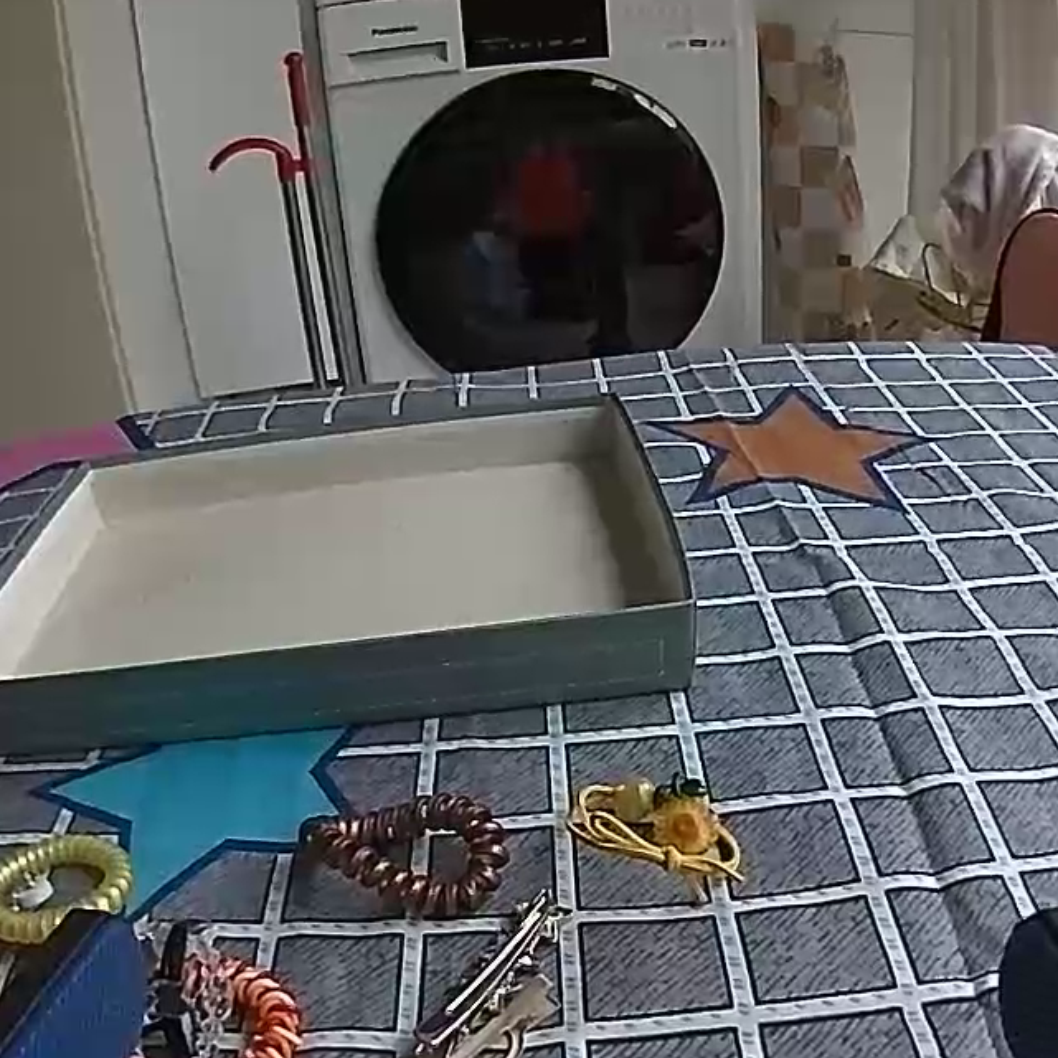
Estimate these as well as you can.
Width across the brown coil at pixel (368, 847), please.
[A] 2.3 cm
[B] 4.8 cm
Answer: [B] 4.8 cm
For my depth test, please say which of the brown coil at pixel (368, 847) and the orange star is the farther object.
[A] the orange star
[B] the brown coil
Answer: [A] the orange star
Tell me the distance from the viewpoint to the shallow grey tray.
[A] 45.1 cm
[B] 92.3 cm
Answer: [A] 45.1 cm
